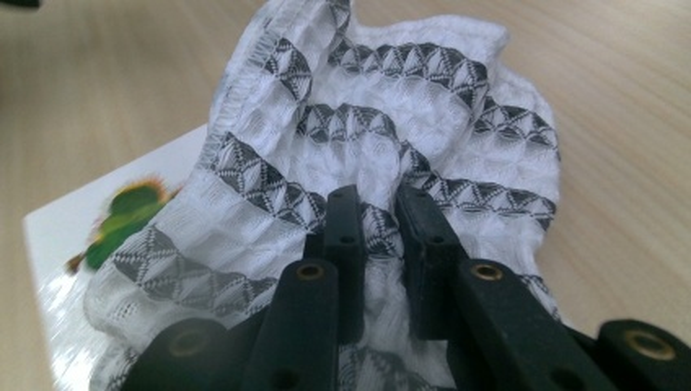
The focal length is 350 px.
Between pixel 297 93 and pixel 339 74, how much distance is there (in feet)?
0.09

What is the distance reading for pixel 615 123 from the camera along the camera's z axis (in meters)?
0.15

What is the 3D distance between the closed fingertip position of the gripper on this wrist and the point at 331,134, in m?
0.03

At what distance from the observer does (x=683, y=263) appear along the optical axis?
116 mm

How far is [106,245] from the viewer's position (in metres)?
0.12

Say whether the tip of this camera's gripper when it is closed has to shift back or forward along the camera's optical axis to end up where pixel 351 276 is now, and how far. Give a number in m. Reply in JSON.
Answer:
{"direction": "back", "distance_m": 0.038}

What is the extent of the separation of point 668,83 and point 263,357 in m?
0.20

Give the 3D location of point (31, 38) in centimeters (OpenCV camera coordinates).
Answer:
(-19.4, -9.8, 21.8)

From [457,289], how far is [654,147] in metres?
0.13

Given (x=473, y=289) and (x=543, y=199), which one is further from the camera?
(x=543, y=199)

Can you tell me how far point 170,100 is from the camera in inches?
7.00

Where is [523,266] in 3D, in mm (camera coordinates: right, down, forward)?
(48, 19, 94)

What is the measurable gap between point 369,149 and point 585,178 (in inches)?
3.49

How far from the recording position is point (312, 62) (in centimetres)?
12.2

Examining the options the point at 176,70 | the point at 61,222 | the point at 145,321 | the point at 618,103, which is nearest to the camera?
the point at 145,321

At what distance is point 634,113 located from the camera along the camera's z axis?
15.0cm

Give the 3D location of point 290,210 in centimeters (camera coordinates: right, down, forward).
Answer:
(-1.5, 0.4, 10.1)

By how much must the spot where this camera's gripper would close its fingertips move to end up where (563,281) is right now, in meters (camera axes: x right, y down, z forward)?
(0.063, 0.020, 0.003)

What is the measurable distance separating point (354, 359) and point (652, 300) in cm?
9.9

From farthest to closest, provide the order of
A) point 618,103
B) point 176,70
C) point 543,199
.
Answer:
point 176,70 → point 618,103 → point 543,199

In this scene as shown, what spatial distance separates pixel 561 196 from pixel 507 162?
0.04 metres

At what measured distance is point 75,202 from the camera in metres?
0.13

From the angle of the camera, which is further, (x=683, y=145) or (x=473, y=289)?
(x=683, y=145)

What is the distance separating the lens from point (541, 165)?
10.9cm

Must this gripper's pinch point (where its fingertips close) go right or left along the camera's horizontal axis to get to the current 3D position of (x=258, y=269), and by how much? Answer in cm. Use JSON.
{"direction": "left", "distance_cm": 3.2}

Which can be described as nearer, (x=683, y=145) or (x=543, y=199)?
(x=543, y=199)

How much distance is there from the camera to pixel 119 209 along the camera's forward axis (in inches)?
4.92
